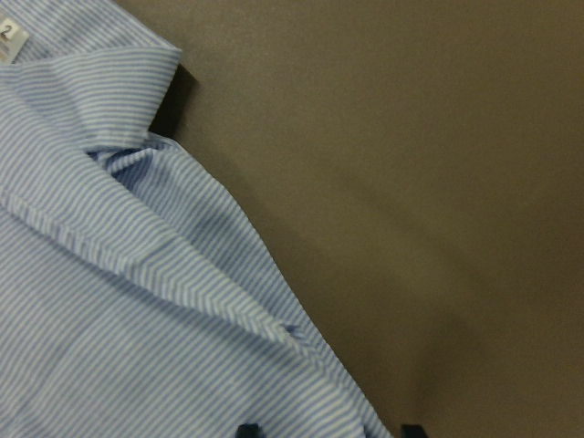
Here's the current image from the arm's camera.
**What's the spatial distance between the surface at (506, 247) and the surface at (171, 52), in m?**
Looks like 0.159 m.

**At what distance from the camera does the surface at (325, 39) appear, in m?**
It's 0.189 m away.

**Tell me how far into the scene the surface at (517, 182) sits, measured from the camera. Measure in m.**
0.170 m.

